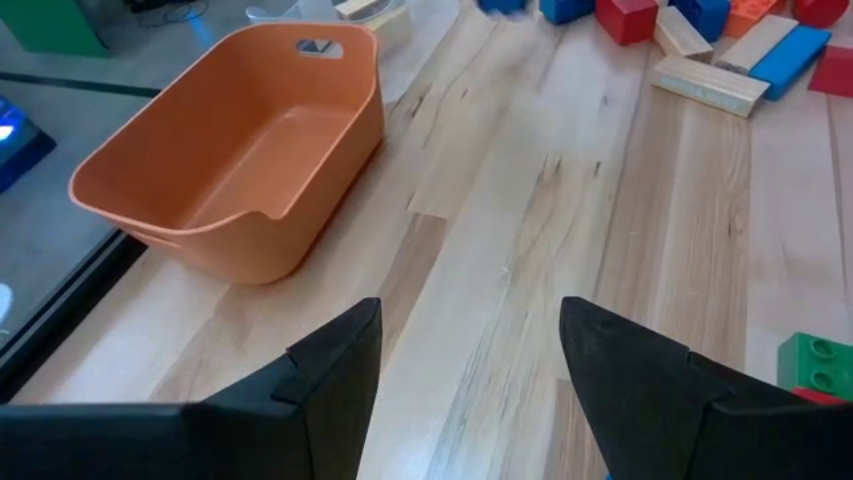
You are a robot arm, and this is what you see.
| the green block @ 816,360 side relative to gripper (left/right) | right |
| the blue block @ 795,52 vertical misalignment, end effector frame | up 8.1 cm |
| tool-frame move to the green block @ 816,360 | right 16.3 cm, down 5.9 cm, forward 6.6 cm |
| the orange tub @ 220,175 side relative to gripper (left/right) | left |
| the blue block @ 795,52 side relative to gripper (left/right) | right |
